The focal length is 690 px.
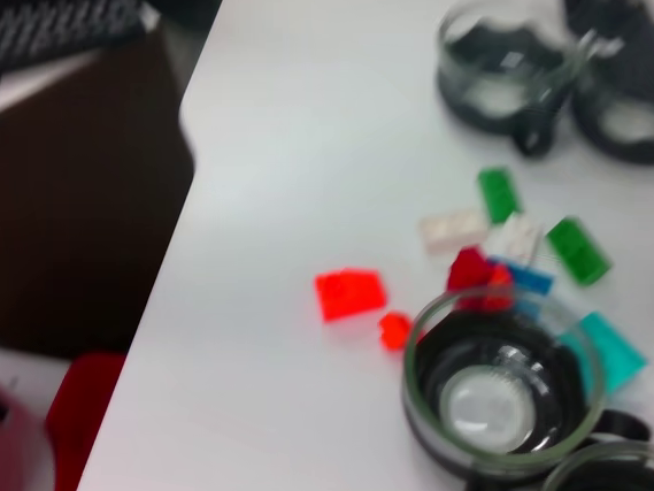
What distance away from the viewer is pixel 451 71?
38.1 cm

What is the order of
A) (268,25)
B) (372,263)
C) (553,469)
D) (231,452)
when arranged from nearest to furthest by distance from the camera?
(553,469), (231,452), (372,263), (268,25)

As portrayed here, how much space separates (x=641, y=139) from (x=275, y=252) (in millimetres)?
195

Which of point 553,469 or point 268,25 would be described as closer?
point 553,469

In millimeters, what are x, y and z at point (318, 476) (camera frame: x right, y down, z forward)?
(-3, 96, 293)

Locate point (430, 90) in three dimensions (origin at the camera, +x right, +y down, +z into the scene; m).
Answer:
(0.063, -0.094, 0.419)

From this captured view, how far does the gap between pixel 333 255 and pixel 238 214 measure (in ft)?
0.193

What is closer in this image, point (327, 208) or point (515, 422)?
point (515, 422)

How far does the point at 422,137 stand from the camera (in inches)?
15.65

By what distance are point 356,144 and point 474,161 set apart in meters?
0.067

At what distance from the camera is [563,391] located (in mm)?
283

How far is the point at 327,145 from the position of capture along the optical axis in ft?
1.309

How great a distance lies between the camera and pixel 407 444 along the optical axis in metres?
0.297

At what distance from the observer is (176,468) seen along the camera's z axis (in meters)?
0.299

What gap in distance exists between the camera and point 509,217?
359 mm

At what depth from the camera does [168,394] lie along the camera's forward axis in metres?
0.318

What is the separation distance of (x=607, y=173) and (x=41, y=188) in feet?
2.083

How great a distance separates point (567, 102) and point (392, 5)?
144mm

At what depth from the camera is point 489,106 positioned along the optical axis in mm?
378

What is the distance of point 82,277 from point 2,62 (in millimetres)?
296

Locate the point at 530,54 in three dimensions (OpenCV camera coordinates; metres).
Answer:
(0.117, -0.110, 0.399)

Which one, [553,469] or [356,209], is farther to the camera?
[356,209]

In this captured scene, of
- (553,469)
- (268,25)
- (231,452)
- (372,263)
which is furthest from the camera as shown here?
(268,25)
